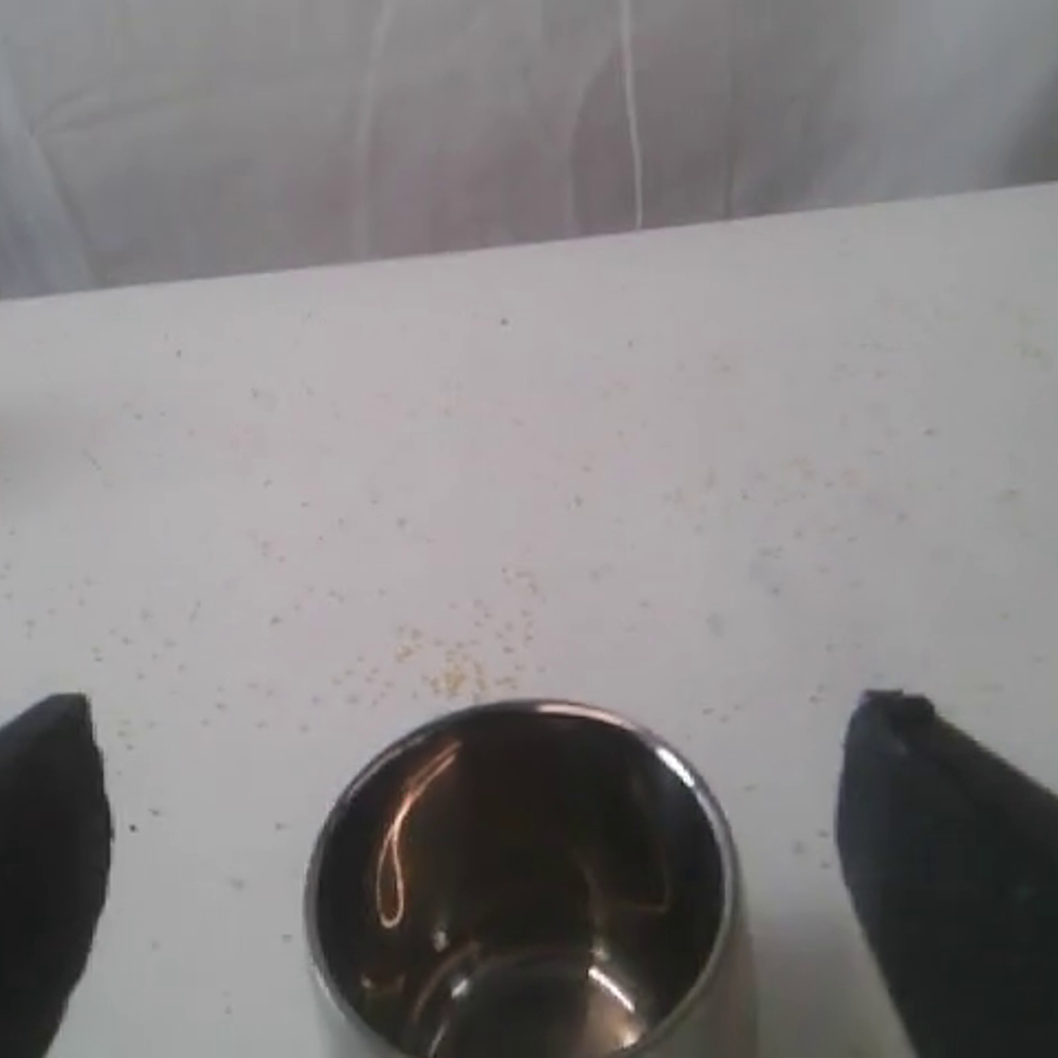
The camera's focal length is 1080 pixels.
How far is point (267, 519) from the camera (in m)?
0.383
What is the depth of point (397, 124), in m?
0.592
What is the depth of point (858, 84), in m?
0.559
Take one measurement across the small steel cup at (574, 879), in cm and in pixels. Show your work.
True size ~ 6.7 cm
Endpoints: (307, 879), (737, 879)
Size in pixels = 737 - 307 = 430 px
